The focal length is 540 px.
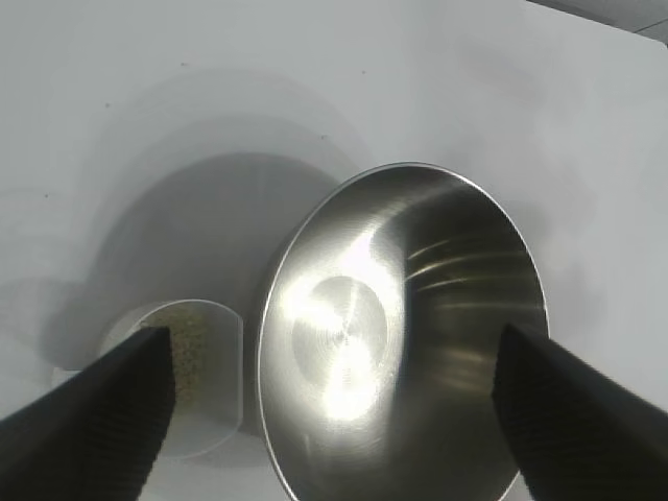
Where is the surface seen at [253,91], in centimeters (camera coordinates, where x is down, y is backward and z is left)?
(-10.5, -39.1, 6.5)

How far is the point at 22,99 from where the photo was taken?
0.305 metres

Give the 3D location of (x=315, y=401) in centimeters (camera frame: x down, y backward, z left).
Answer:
(11.7, -38.3, 2.0)

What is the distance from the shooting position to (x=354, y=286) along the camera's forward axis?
39.9 centimetres

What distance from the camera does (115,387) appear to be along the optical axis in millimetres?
94

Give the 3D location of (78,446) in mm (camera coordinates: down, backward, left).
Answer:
(32, -82, 40)

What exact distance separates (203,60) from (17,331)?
205 mm

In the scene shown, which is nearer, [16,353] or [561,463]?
[561,463]

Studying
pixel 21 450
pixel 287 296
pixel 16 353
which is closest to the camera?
pixel 21 450

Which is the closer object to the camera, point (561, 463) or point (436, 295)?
point (561, 463)

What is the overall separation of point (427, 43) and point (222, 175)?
0.231 m

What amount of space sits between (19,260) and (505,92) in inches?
17.11

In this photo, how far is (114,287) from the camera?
32.8 cm

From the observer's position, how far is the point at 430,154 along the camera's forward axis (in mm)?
475

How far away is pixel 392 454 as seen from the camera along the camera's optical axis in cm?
37.4

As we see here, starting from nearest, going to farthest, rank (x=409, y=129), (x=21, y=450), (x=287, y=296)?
(x=21, y=450) < (x=287, y=296) < (x=409, y=129)

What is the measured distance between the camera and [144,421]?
0.106 meters

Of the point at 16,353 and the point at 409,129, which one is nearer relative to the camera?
the point at 16,353

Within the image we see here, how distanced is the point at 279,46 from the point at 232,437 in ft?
0.916

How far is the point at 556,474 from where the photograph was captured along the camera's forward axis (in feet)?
0.317

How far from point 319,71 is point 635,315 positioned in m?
0.466

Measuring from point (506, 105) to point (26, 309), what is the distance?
43.7 cm

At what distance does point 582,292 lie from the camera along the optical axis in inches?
22.62
